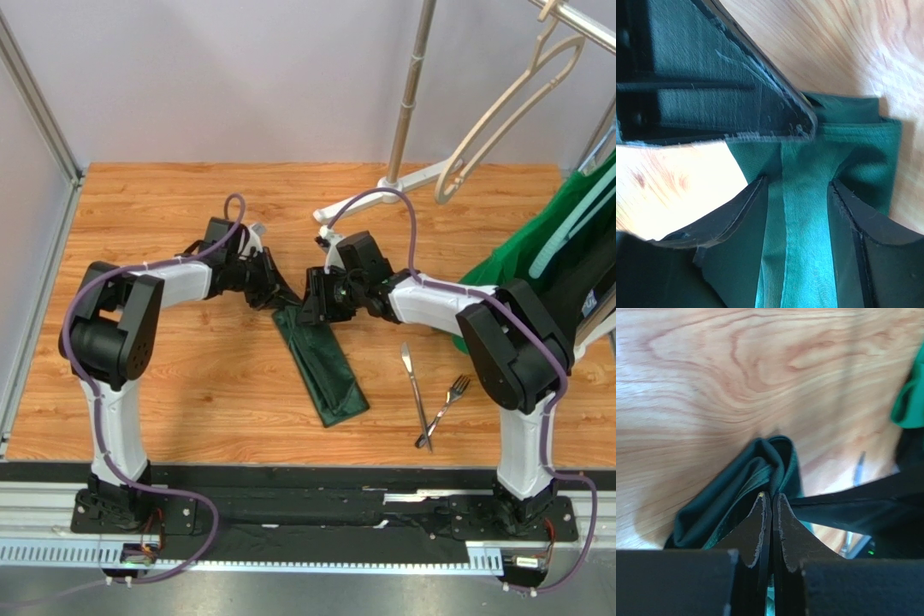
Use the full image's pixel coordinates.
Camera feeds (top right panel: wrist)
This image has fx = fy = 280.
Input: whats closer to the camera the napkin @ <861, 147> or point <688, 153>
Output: the napkin @ <861, 147>
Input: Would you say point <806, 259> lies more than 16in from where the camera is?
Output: no
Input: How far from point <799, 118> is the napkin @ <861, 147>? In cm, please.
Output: 4.3cm
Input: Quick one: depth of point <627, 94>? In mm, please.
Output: 106mm
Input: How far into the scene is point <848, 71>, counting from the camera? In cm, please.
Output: 14.7cm
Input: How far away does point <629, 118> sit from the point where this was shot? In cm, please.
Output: 11.0cm
